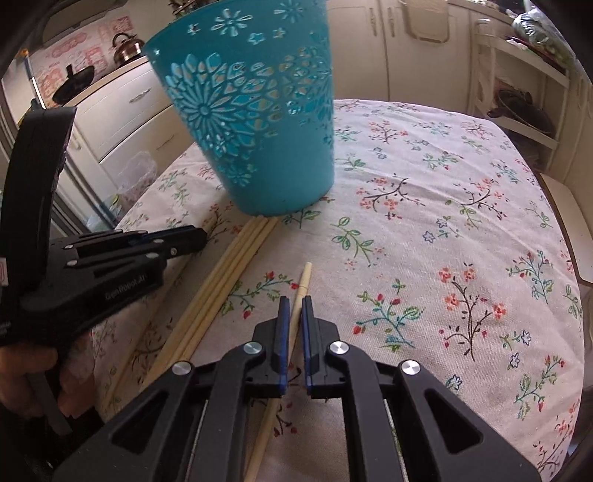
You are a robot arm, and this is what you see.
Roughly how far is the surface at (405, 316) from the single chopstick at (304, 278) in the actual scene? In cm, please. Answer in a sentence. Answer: The surface at (405, 316) and the single chopstick at (304, 278) are 6.5cm apart.
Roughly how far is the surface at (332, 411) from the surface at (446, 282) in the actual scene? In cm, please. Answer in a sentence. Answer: The surface at (332, 411) and the surface at (446, 282) are 10.0cm apart.
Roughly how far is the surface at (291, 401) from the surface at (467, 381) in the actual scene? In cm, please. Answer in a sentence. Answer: The surface at (291, 401) and the surface at (467, 381) are 9.5cm apart.
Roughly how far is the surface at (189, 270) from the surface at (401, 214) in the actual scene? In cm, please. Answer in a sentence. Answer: The surface at (189, 270) and the surface at (401, 214) are 16.9cm apart.
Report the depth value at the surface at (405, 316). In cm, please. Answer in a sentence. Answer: In camera coordinates, the surface at (405, 316) has a depth of 11.3cm.
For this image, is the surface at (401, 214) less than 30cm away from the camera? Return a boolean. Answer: True
